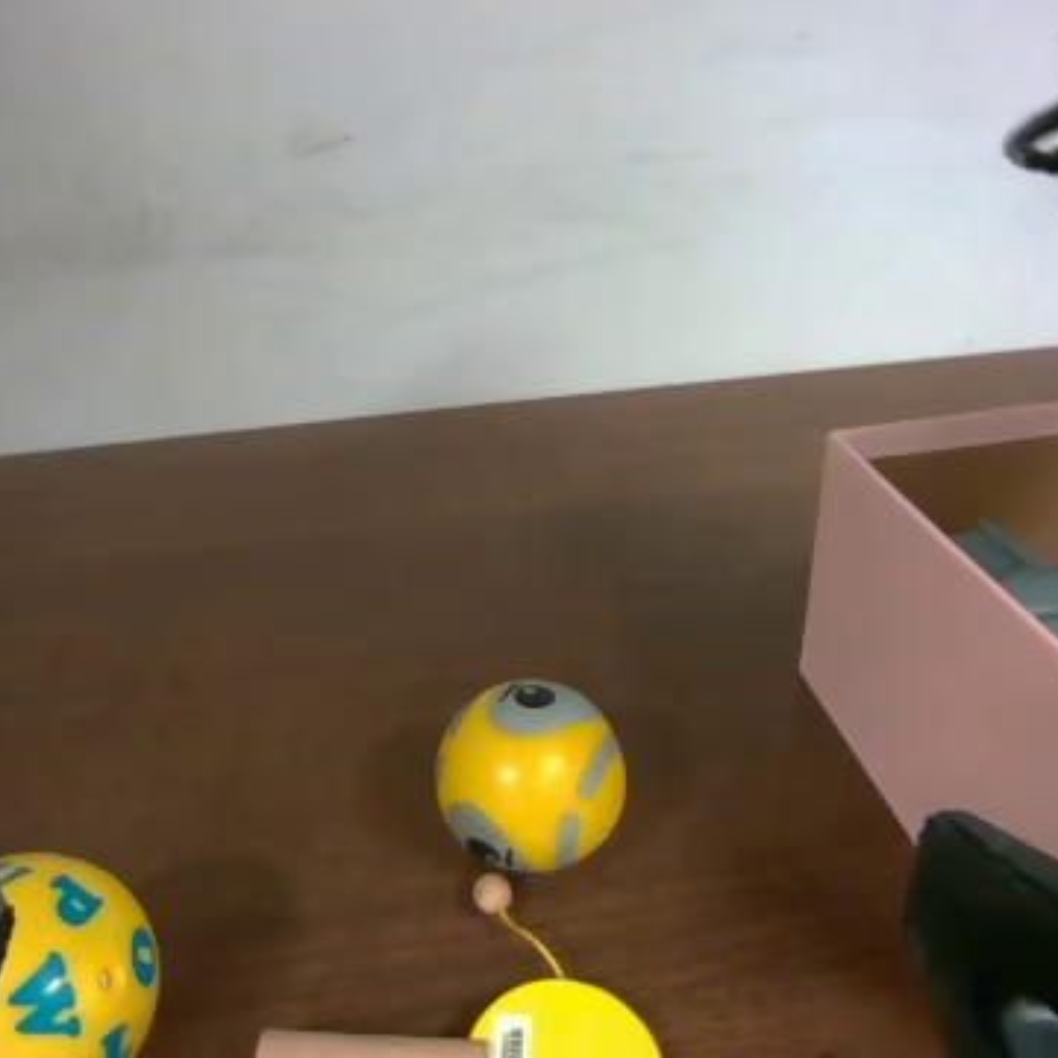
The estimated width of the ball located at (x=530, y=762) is 5.4 centimeters.
